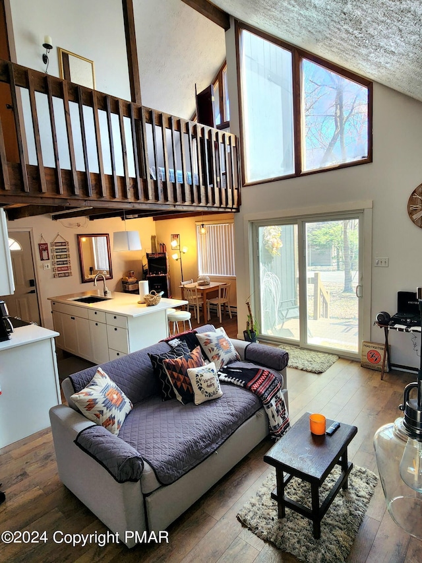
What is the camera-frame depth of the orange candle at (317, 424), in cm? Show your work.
Opposite edges: (317, 413), (317, 436)
True span across the view ~ 14.0 cm
Span in the image = 436 - 413 = 23 px
Focal length ~ 320 px
Depth = focal length * true span / span in the image = 320 * 14.0 / 23 = 194.8 cm
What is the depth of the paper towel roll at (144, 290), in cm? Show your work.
Opposite edges: (143, 280), (144, 302)
True span across the view ~ 31.1 cm
Span in the image = sqrt((144 - 143)**2 + (302 - 280)**2) = 22 px
Depth = focal length * true span / span in the image = 320 * 31.1 / 22 = 452.4 cm
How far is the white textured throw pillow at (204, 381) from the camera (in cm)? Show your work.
Opposite edges: (200, 366), (209, 400)
True span across the view ~ 27.5 cm
Span in the image = sqrt((209 - 200)**2 + (400 - 366)**2) = 35 px
Depth = focal length * true span / span in the image = 320 * 27.5 / 35 = 251.4 cm
